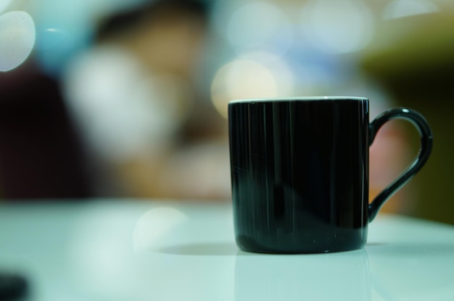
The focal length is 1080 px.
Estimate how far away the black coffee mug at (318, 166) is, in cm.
56.2
